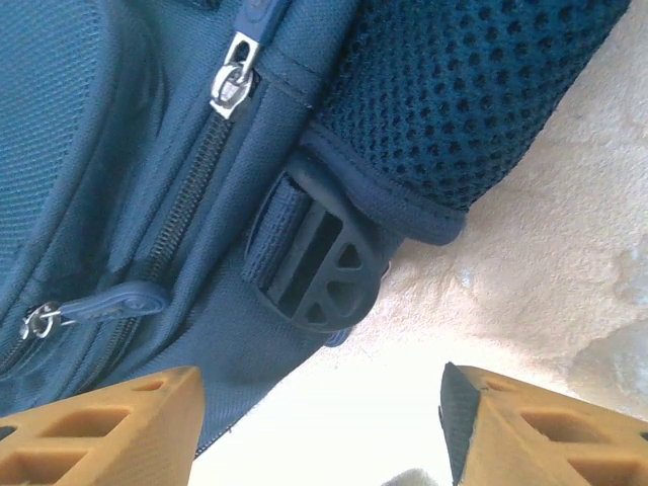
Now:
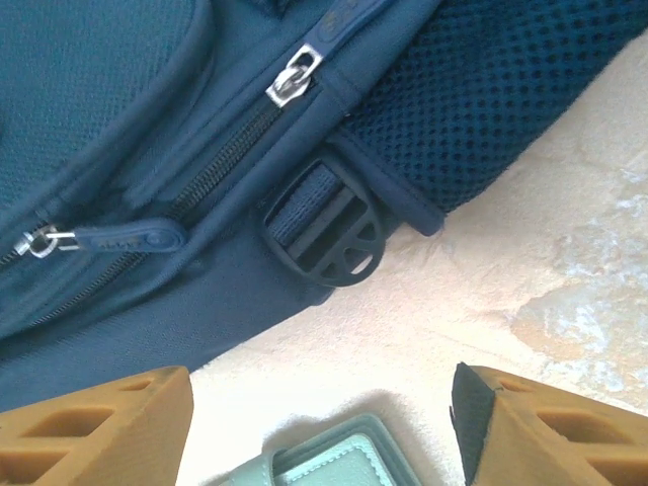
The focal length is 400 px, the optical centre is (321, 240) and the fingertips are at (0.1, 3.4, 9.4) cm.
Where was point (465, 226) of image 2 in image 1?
[482, 249]
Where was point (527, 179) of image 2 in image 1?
[557, 176]
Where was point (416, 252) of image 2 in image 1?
[425, 290]
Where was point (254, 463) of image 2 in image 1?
out of view
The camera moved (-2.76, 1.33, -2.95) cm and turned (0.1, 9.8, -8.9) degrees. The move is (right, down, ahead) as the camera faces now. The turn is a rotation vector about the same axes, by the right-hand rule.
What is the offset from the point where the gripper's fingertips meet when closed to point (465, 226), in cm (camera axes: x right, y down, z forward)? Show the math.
Match in image 1: (482, 249)
Lens distortion: small
Corrected for the turn = (482, 249) rotated by (-0.1, -9.8, 8.9) degrees = (404, 268)
Parallax in x = 404 − 465 = -61 px
Pixels from centre = 404 − 321 = 83 px
Depth = (focal length × move right − pixels from centre × move ahead) / parallax = (400 × (-2.76) − 83 × (-2.95)) / (-61) = (-1104 − (-244.85)) / (-61) = -859.15 / (-61) = 14.1 cm
Right of the camera = (x − centre x) × depth / focal length = (465 − 321) × 14.1 / 400 = 5.1 cm
Down from the camera = (y − centre y) × depth / focal length = (226 − 240) × 14.1 / 400 = -0.5 cm
Offset = (right, down, depth) − fingertips = (5.1, -0.5, 14.1) − (0.1, 3.4, 9.4) = (5.0, -3.9, 4.7) cm
Between the fingers? no
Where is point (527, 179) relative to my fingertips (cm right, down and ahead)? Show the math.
Match in image 1: (557, 176)
Lens distortion: small
Corrected for the turn = (557, 176) rotated by (-0.1, -9.8, 8.9) degrees = (479, 211)
Parallax in x = 479 − 527 = -48 px
Pixels from centre = 479 − 321 = 158 px
Depth = (focal length × move right − pixels from centre × move ahead) / parallax = (400 × (-2.76) − 158 × (-2.95)) / (-48) = (-1104 − (-466.1)) / (-48) = -637.9 / (-48) = 13.3 cm
Right of the camera = (x − centre x) × depth / focal length = (527 − 321) × 13.3 / 400 = 6.8 cm
Down from the camera = (y − centre y) × depth / focal length = (179 − 240) × 13.3 / 400 = -2.0 cm
Offset = (right, down, depth) − fingertips = (6.8, -2.0, 13.3) − (0.1, 3.4, 9.4) = (6.7, -5.4, 3.9) cm
Between the fingers? no
